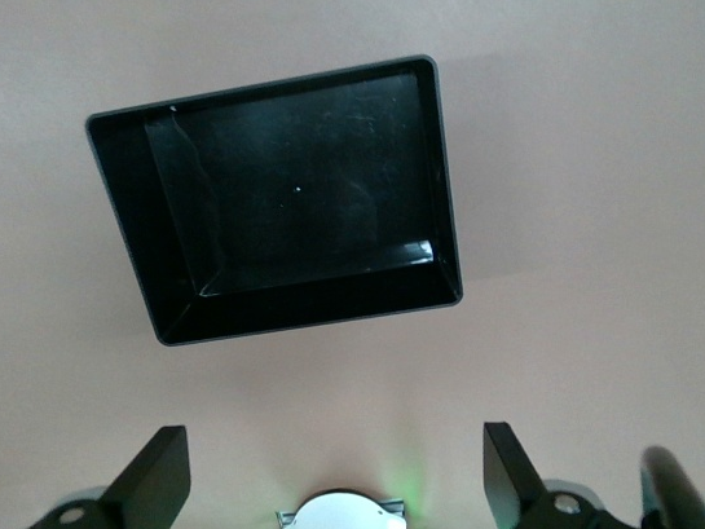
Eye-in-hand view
Which object has the greater depth, the spot at (172, 39) or the spot at (404, 360)?
The spot at (404, 360)
How far from the camera would you say the box located at (295, 195) is? If it isn't there, say "n/a".
582 mm
